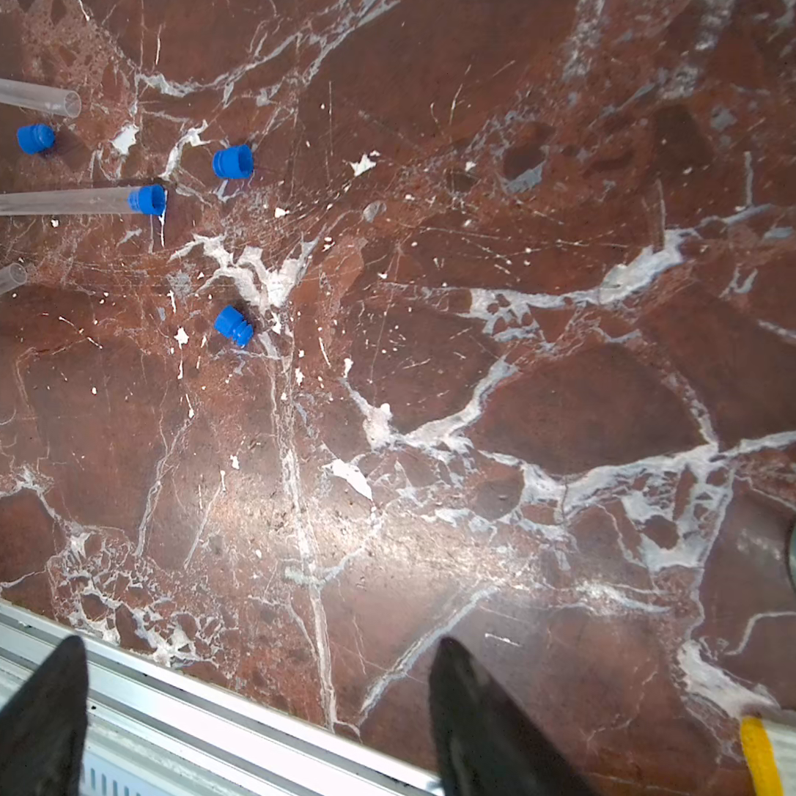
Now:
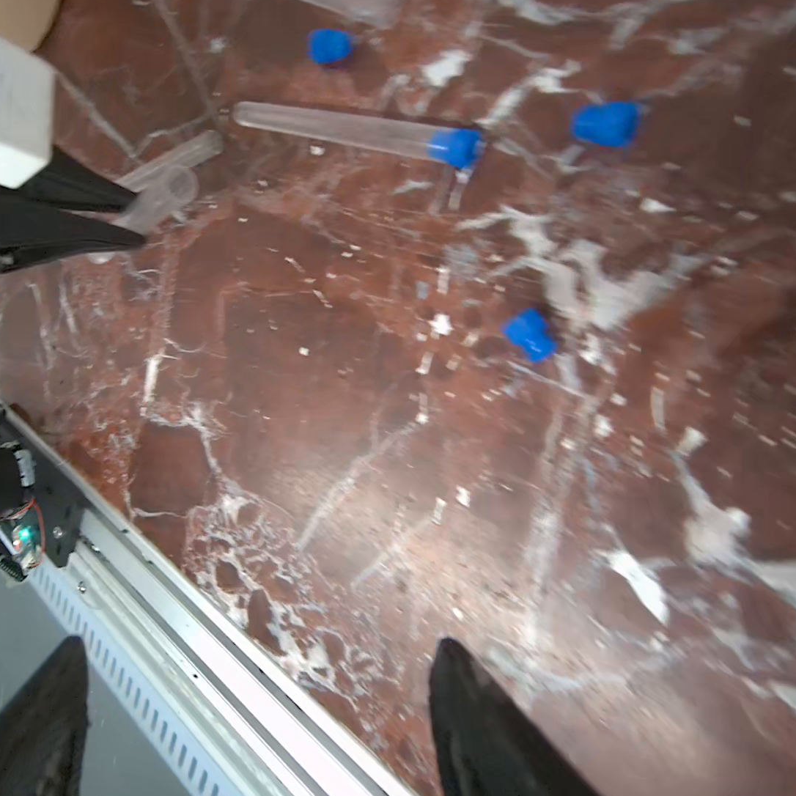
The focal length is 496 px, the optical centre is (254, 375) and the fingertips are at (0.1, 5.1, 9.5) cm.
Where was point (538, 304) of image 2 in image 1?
[234, 302]
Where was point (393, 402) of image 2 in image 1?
[169, 407]
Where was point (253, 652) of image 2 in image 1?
[131, 661]
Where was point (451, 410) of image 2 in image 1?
[208, 399]
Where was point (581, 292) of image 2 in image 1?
[258, 284]
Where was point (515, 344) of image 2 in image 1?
[228, 336]
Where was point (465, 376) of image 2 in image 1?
[209, 370]
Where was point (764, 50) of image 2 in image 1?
[304, 95]
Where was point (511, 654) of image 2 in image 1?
[299, 566]
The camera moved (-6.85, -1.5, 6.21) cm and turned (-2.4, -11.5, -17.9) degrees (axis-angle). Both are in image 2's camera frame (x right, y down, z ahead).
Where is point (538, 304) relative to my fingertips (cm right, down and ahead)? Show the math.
In image 1: (234, 302)
Lens distortion: small
Without the rotation = (234, 302) rotated by (2.4, 11.5, 17.9) degrees = (360, 293)
Shift in x = 360 - 538 = -178 px
Pixels from centre = 360 - 254 = 106 px
Depth = (focal length * move right - pixels from centre * move ahead) / shift = (496 * (-6.85) - 106 * 6.21) / (-178) = (-3397.6 - 658.26) / (-178) = -4055.86 / (-178) = 22.8 cm
Right of the camera ≈ 13.1 cm
Down from the camera ≈ -3.1 cm
Offset = (right, down, depth) - fingertips = (13.1, -3.1, 22.8) - (0.1, 5.1, 9.5) = (13.0, -8.2, 13.3) cm
Between the fingers? no
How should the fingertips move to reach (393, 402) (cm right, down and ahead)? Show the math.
In image 1: (169, 407)
Lens distortion: small
Without the rotation = (169, 407) rotated by (2.4, 11.5, 17.9) degrees = (265, 374)
Shift in x = 265 - 393 = -128 px
Pixels from centre = 265 - 254 = 11 px
Depth = (focal length * move right - pixels from centre * move ahead) / shift = (496 * (-6.85) - 11 * 6.21) / (-128) = (-3397.6 - 68.31) / (-128) = -3465.91 / (-128) = 27.1 cm
Right of the camera ≈ 7.6 cm
Down from the camera ≈ 1.3 cm
Offset = (right, down, depth) - fingertips = (7.6, 1.3, 27.1) - (0.1, 5.1, 9.5) = (7.5, -3.8, 17.6) cm
Between the fingers? no
